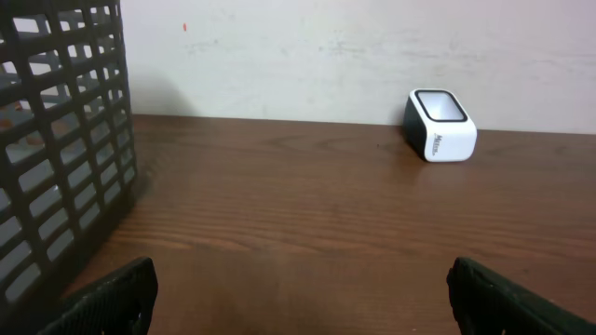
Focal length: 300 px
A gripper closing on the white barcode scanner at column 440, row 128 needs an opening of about 116 mm.
